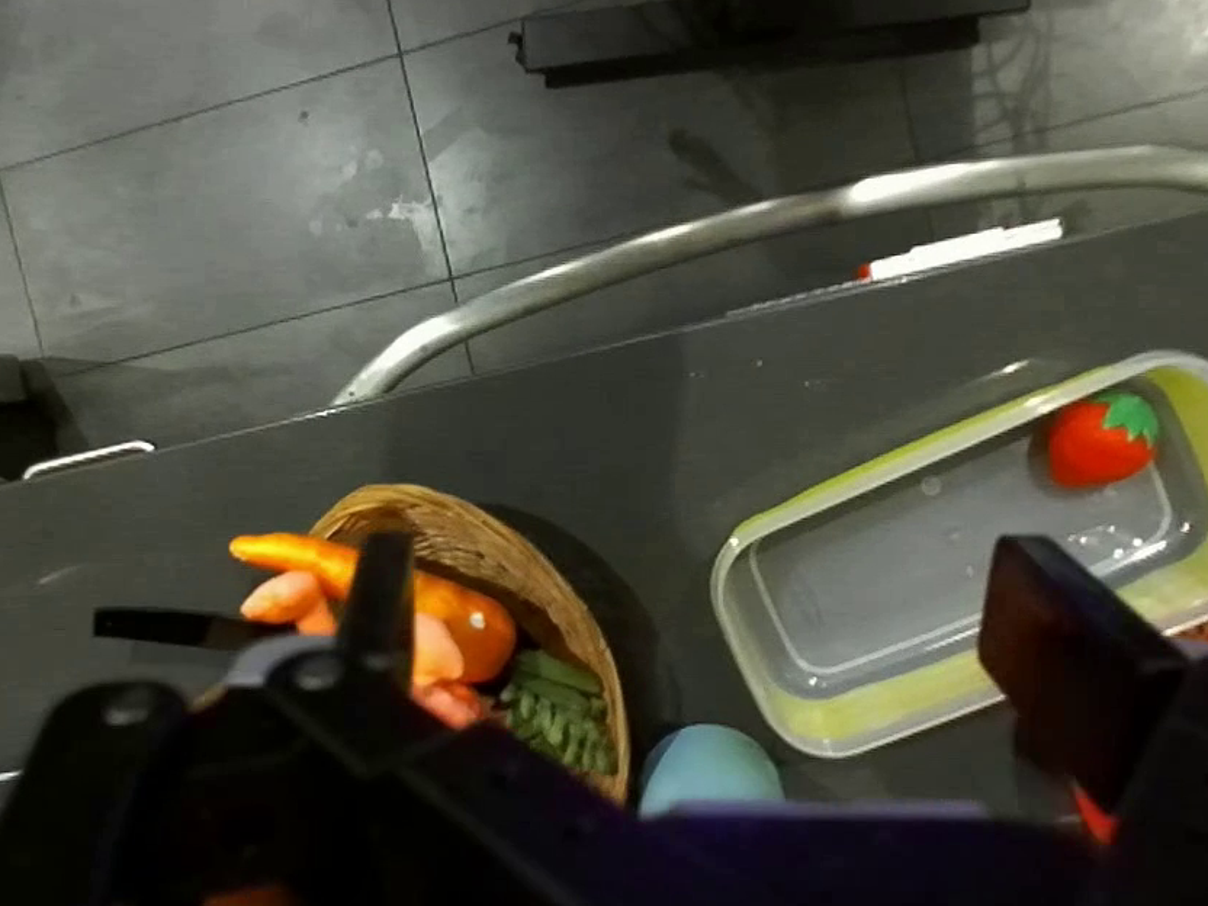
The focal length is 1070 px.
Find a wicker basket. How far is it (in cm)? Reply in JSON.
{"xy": [524, 581], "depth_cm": 49.6}
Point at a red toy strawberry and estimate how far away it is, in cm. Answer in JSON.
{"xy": [1094, 443], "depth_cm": 49.0}
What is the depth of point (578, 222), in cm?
128.0
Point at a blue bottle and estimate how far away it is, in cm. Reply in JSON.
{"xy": [710, 770], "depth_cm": 49.6}
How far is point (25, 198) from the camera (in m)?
1.357
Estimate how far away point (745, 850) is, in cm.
9.1
